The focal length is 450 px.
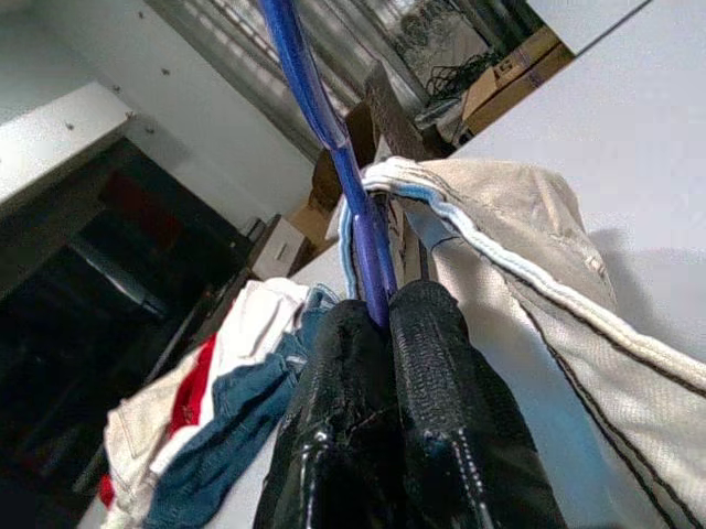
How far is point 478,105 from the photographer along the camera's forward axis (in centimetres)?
146.0

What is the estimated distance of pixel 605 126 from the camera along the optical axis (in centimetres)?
56.8

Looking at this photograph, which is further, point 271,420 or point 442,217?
point 271,420

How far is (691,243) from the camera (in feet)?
1.208

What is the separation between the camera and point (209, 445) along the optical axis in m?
0.737

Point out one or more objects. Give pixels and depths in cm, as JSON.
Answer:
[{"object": "purple rod", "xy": [341, 166], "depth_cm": 8.6}]

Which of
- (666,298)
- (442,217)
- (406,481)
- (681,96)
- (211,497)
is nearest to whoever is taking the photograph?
(406,481)

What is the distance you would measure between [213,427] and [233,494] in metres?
0.126

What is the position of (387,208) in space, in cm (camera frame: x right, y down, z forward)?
(0.8, -1.3, 10.9)

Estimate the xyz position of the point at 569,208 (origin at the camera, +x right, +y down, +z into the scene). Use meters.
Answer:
(0.156, -0.038, 0.321)

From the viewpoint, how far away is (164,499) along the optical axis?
2.370 feet

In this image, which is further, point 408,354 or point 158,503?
point 158,503

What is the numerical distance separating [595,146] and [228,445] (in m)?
0.689

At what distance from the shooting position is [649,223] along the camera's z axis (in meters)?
0.413

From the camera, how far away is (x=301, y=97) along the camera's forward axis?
7.4 cm

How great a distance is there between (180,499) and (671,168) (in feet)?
2.644

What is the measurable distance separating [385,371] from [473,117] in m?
1.527

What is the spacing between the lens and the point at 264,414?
714 millimetres
